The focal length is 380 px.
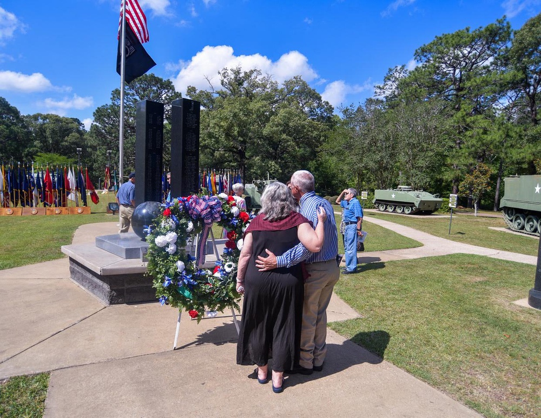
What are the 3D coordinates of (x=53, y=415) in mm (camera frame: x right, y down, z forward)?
(-1590, 1516, 2791)

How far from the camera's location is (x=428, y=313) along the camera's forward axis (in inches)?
206

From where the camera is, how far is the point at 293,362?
3230mm

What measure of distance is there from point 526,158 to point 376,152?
412 inches

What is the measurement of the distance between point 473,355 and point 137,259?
453cm

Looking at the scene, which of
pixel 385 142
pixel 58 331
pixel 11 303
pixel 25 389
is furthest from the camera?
pixel 385 142

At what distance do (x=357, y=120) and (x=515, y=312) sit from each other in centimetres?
2871

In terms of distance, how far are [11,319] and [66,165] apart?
51.5 meters

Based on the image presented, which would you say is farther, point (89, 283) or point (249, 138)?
point (249, 138)

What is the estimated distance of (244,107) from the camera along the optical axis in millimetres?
30750

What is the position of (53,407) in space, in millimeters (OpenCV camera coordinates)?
(-1643, 1506, 2877)

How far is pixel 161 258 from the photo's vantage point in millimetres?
3865

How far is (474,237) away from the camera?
14.1 meters

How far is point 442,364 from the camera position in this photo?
12.3ft

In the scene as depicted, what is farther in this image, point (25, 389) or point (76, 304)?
point (76, 304)

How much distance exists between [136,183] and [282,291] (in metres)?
5.44

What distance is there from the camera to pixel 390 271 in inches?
308

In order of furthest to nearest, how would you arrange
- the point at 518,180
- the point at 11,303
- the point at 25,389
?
the point at 518,180 → the point at 11,303 → the point at 25,389

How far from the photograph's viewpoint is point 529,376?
3576 millimetres

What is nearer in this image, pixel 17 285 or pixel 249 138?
pixel 17 285

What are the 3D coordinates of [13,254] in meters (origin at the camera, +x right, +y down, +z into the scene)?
(-5.77, 1.03, 8.53)

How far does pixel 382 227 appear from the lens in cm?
1595

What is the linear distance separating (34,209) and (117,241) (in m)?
16.3
